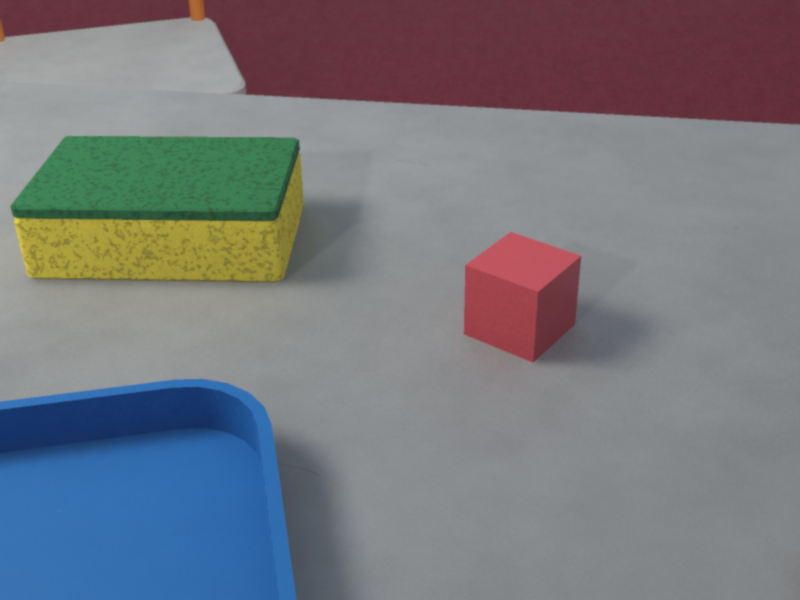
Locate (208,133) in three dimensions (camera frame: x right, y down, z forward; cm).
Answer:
(-10.9, -9.5, 58.8)

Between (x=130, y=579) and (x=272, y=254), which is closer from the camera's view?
(x=130, y=579)

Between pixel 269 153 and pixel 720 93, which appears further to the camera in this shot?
pixel 720 93

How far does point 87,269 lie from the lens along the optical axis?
1.479ft

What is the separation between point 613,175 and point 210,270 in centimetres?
21.8

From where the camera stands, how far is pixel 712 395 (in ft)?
1.250

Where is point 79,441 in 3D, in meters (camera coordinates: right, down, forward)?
(-0.111, 0.049, 0.359)

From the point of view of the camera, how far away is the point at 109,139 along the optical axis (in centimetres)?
49.3

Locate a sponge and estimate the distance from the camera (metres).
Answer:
[162, 209], 0.433 metres

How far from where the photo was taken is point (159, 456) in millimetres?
352

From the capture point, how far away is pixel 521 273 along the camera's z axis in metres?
0.393

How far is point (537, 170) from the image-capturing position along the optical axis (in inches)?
21.32

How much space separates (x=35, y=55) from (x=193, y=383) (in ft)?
5.602

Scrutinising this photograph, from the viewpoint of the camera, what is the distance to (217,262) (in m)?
0.445

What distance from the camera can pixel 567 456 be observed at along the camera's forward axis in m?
0.354

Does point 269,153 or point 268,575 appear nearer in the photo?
point 268,575

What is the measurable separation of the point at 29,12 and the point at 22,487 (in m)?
3.639

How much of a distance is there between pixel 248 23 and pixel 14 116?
2.993m
